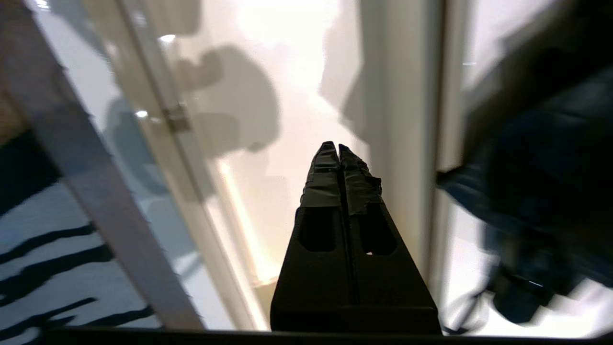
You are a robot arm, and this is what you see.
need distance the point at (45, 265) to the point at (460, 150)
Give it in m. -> 0.750 meters or so.
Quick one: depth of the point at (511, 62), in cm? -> The camera is 17.7 centimeters from the point at (511, 62).
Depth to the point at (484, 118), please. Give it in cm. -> Around 19.1 centimeters.
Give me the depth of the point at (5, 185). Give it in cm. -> 51.3 centimeters or so.
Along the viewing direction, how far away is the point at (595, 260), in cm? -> Roughly 14.8 centimeters.
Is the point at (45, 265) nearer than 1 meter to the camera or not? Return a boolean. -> true
